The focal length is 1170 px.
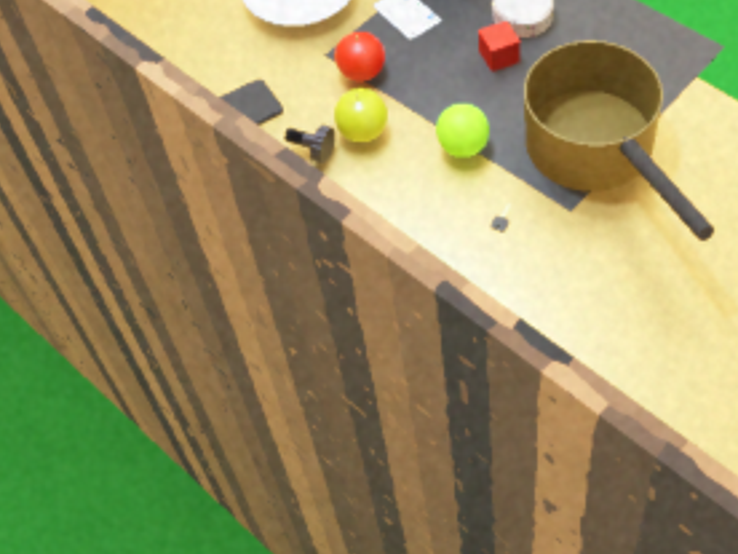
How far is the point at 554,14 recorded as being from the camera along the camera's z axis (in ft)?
5.237

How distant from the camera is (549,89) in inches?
58.62

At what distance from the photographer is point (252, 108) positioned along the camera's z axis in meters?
1.545

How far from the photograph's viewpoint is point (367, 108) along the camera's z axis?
1.459 metres

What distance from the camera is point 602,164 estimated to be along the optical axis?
1381 millimetres

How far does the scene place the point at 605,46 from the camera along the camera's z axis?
1.437 metres

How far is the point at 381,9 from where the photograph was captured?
1631mm

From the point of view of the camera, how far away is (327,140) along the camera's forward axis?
1473mm

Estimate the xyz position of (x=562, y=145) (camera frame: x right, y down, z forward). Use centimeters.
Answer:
(22.9, -15.5, 136.9)

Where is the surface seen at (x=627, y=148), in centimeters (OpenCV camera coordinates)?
(30.1, -14.9, 134.4)

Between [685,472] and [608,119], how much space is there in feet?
2.996
